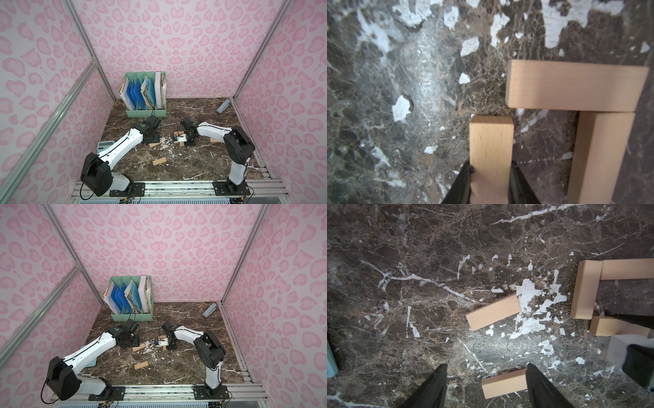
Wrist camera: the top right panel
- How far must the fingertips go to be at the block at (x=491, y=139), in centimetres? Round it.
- around 3 centimetres
